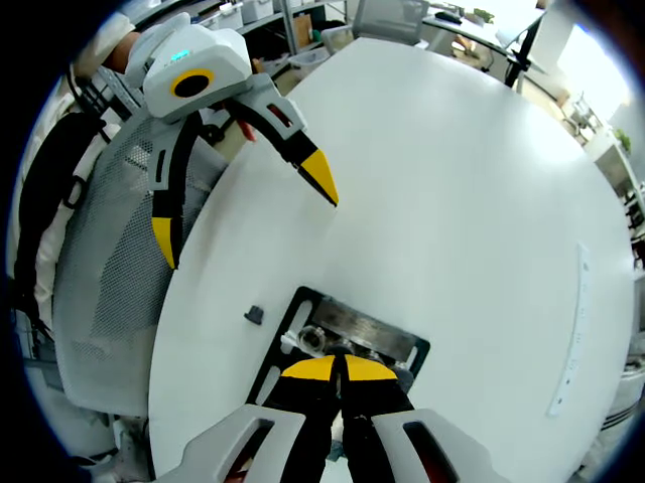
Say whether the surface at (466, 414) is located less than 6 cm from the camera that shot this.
No
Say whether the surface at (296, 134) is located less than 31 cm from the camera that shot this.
Yes
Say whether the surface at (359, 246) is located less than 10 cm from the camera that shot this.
No
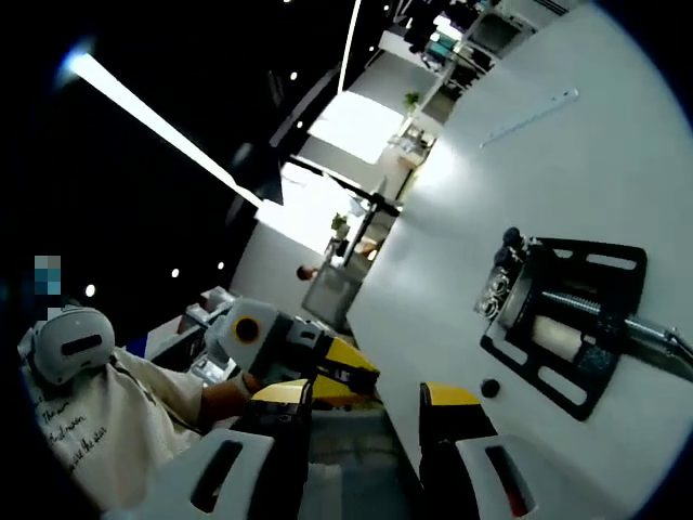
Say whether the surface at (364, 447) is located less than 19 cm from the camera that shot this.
No
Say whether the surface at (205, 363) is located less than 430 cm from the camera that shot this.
Yes
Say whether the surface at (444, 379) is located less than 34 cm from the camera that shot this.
Yes
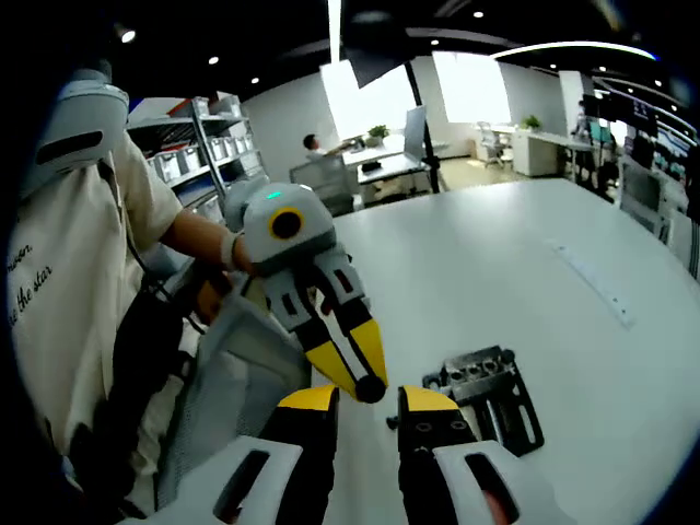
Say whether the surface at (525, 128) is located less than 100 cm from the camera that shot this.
No
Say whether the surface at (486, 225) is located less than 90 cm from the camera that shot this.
Yes
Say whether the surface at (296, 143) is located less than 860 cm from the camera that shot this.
Yes
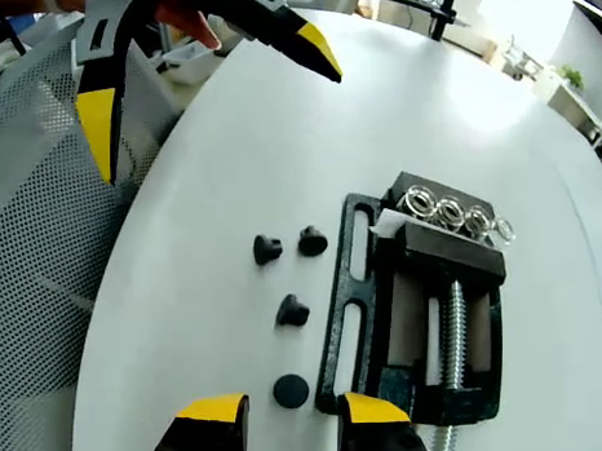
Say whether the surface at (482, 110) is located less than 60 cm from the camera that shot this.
Yes
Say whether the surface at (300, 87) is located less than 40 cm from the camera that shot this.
Yes
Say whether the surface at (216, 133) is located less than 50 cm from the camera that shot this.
Yes
